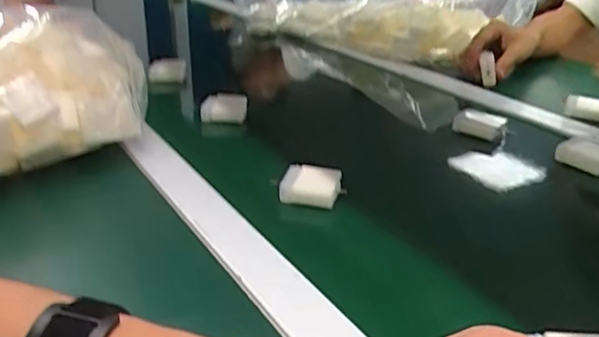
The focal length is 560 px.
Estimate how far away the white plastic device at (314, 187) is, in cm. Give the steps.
Opposite edges: (279, 183), (342, 191)
Physical size ≈ 5.6 cm
Size in the image = sqrt((342 - 279)^2 + (191 - 183)^2) = 64 px
Depth = focal length * physical size / size in the image = 560 * 5.6 / 64 = 49.0 cm
